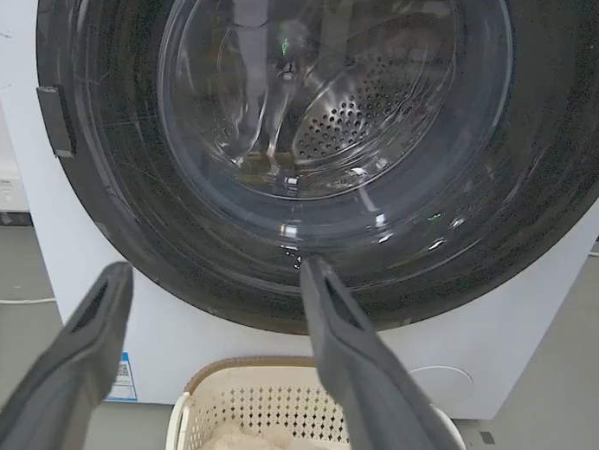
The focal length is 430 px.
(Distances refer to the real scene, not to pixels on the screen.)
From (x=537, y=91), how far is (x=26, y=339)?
33.04 inches

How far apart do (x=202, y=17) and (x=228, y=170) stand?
14.8cm

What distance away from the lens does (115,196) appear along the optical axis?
0.384m

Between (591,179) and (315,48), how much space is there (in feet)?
0.859

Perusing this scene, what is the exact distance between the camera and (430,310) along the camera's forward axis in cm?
46.0

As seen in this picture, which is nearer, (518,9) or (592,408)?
(518,9)

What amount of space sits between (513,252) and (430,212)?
3.22 inches

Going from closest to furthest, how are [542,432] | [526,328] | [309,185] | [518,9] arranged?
[518,9] < [309,185] < [526,328] < [542,432]

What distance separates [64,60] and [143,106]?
3.00 inches

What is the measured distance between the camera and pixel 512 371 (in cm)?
58.9

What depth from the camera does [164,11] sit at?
35.0 centimetres

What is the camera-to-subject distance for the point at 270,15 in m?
0.381

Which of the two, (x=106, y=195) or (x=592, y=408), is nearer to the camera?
(x=106, y=195)

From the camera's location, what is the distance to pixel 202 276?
1.412 feet

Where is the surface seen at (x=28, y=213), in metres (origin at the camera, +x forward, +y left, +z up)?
(1.019, 0.712, 0.032)

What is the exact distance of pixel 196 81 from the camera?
0.397m

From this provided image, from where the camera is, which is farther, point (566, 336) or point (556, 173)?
point (566, 336)

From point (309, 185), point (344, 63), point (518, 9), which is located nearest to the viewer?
point (518, 9)

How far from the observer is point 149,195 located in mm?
396

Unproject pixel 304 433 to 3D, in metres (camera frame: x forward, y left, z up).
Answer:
(0.570, -0.006, -0.285)

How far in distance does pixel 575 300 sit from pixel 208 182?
2.832 ft

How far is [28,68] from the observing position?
347 mm

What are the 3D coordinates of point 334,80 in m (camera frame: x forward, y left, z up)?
(0.426, -0.032, 0.139)
